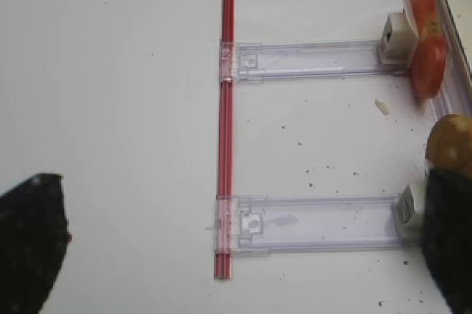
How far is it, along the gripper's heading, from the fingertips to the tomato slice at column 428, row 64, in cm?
22.4 centimetres
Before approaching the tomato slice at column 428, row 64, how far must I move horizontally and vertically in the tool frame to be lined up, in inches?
right: 5.3 inches, then down: 1.4 inches
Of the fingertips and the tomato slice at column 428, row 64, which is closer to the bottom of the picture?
the fingertips
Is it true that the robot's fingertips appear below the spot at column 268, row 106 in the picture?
yes
